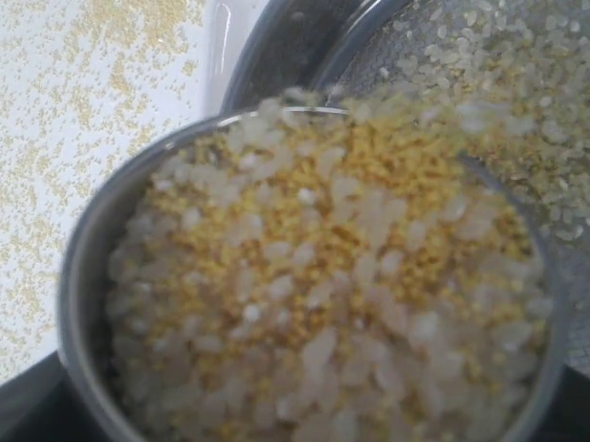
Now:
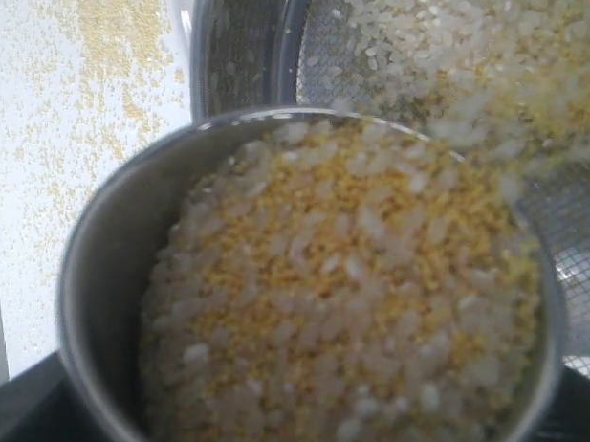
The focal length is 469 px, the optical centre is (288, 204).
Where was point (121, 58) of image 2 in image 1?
[128, 28]
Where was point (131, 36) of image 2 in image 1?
[148, 11]
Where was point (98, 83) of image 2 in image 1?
[89, 42]
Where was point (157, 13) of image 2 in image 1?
[187, 1]
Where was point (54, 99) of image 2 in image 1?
[27, 37]
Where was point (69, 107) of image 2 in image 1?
[43, 53]
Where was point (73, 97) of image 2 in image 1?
[53, 44]
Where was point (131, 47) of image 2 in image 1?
[144, 21]
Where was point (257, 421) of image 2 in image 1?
on the gripper
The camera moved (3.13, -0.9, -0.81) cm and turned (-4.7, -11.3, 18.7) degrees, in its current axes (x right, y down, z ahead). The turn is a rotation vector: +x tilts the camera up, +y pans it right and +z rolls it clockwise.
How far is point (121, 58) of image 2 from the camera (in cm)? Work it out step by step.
Same point in image 1: (128, 28)
Lens distortion: small
Corrected for the turn = (128, 28) rotated by (4.7, 11.3, -18.7) degrees = (170, 40)
Disparity in x = 170 - 121 = 49 px
Pixels from centre = 170 - 288 = -118 px
Depth = (focal length × move right - pixels from centre × move ahead) / disparity = (469 × 3.13 - (-118) × (-0.81)) / 49 = (1467.97 - 95.58) / 49 = 1372.39 / 49 = 28.0 cm
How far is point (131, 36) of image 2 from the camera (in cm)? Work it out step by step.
Same point in image 1: (148, 11)
Lens distortion: small
Corrected for the turn = (148, 11) rotated by (4.7, 11.3, -18.7) degrees = (181, 16)
Disparity in x = 181 - 131 = 50 px
Pixels from centre = 181 - 288 = -107 px
Depth = (focal length × move right - pixels from centre × move ahead) / disparity = (469 × 3.13 - (-107) × (-0.81)) / 50 = (1467.97 - 86.67) / 50 = 1381.3 / 50 = 27.6 cm
